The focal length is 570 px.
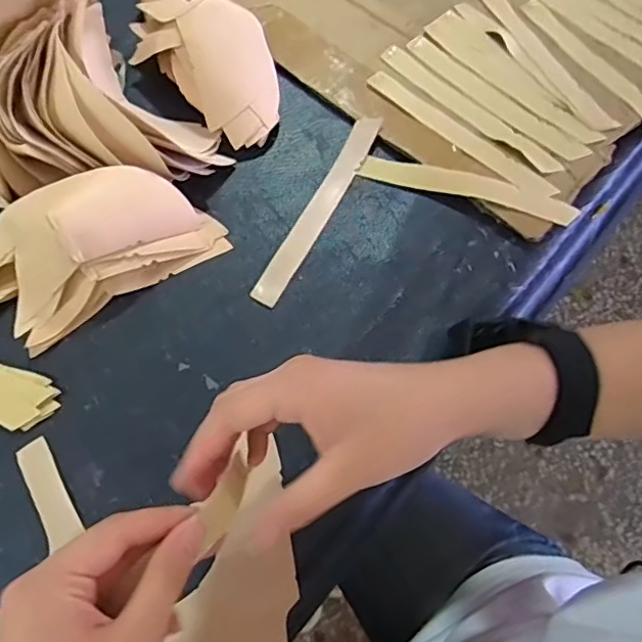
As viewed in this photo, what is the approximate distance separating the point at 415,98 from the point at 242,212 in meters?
0.172

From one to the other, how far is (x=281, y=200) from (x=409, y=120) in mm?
126

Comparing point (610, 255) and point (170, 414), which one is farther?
point (610, 255)

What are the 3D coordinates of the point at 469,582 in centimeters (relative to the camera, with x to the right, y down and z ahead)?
(12.6, 22.2, 48.8)

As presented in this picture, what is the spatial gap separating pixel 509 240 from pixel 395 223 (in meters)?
0.085

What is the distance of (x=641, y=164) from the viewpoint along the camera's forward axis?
0.481m

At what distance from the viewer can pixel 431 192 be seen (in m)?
0.438

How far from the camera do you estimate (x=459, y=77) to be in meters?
0.480

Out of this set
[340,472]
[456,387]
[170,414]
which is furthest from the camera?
[170,414]

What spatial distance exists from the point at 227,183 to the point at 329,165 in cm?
8.1

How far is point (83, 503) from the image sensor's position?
34.8cm

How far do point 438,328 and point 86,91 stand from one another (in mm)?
288

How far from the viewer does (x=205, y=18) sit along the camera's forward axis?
1.417 feet

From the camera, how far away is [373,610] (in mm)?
545

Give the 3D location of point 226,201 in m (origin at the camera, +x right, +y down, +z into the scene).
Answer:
(-0.072, -0.091, 0.439)

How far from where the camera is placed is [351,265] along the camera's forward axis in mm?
418

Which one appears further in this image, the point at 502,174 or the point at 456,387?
the point at 502,174

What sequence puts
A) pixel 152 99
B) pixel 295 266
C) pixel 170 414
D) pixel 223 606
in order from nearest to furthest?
pixel 223 606 < pixel 170 414 < pixel 295 266 < pixel 152 99

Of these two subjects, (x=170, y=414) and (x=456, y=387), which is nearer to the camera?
(x=456, y=387)

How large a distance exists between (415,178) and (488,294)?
4.17 inches

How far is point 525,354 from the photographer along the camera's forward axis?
29.9cm

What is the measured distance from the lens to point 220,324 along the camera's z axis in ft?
1.309

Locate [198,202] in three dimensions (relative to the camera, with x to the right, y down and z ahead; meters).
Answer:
(-0.093, -0.090, 0.436)
